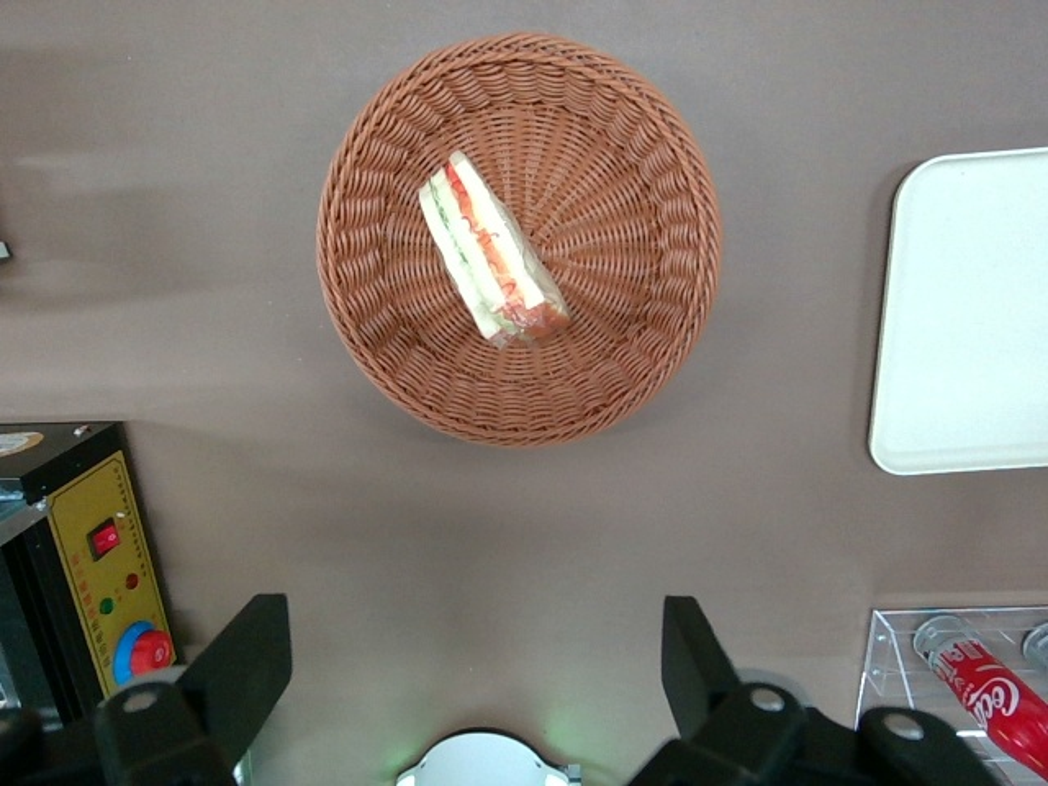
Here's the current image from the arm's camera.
From this photo, how wide is the wicker basket?
Answer: 29.0 centimeters.
Tell me which of the sandwich and the wicker basket sits nearer to the lens.
Answer: The sandwich.
